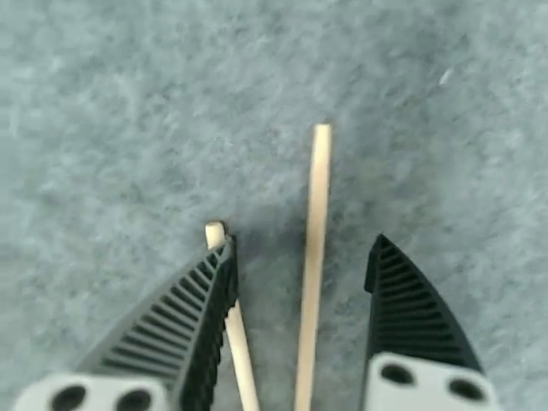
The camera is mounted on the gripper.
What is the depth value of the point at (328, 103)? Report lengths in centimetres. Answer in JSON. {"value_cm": 11.8}
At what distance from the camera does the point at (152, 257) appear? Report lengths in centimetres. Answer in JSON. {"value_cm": 13.2}
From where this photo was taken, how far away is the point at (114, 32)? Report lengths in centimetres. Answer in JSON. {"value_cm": 10.6}
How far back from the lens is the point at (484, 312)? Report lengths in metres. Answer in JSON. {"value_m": 0.152}
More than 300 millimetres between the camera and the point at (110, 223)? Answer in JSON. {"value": false}
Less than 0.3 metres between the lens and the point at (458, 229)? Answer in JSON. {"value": true}
